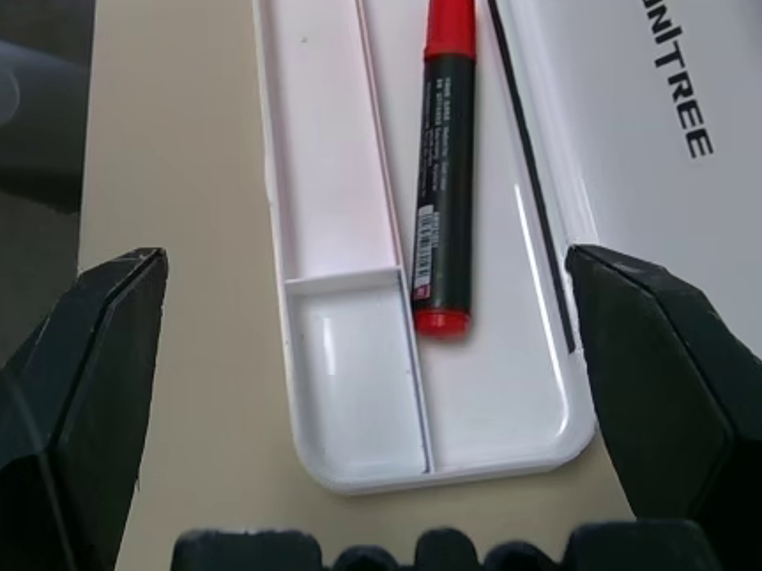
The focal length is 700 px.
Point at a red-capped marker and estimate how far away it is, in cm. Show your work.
Pixel: (446, 163)
Edges: (420, 160), (473, 162)
Apparent span = √((473 − 420)² + (162 − 160)²) = 53 px
Real span ≈ 1.7 cm
Depth = focal length × real span ÷ apparent span = 700 × 1.7 ÷ 53 = 22.5 cm
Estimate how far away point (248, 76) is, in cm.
25.7
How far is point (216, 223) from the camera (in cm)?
24.0
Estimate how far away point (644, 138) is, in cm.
19.5
